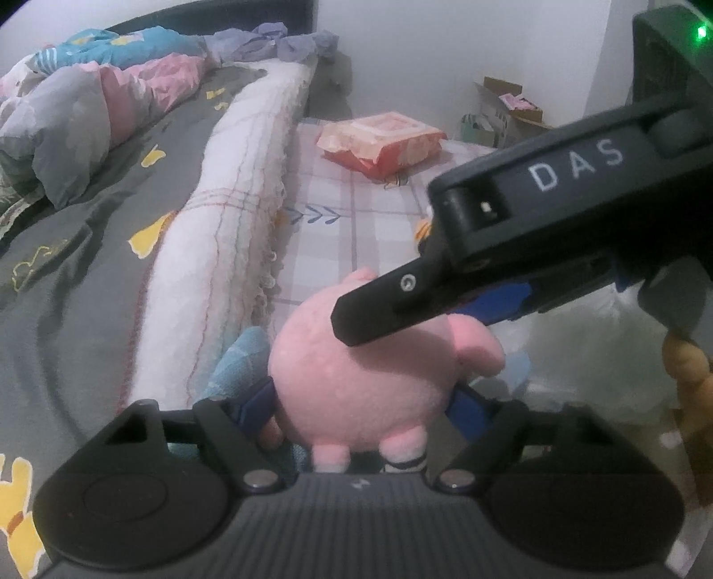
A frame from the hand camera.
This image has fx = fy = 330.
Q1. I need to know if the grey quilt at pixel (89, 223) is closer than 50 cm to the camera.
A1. yes

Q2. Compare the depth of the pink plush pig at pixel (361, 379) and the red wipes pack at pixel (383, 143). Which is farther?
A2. the red wipes pack

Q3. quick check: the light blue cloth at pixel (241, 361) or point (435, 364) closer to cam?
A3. point (435, 364)

